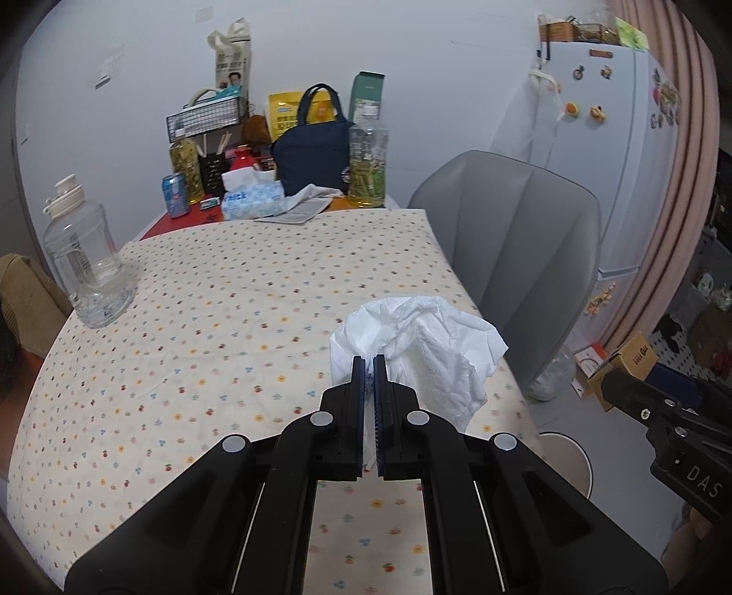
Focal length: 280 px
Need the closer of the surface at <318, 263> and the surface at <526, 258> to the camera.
surface at <318, 263>
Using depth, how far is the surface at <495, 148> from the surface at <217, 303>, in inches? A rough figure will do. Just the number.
45
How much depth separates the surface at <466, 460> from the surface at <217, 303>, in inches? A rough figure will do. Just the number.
11
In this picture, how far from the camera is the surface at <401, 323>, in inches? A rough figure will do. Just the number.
5
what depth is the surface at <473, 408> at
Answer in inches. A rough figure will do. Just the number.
5
